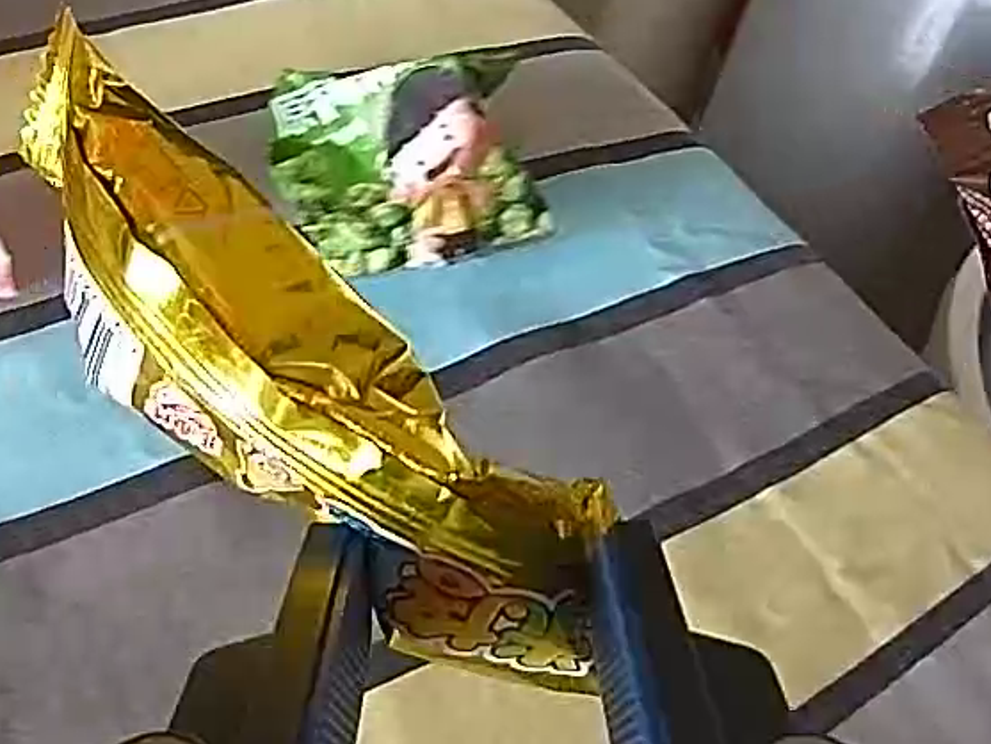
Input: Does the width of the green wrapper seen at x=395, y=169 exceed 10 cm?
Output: no
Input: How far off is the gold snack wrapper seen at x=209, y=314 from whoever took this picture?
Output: ~10.7 cm
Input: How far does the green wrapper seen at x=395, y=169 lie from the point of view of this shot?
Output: ~24.5 cm
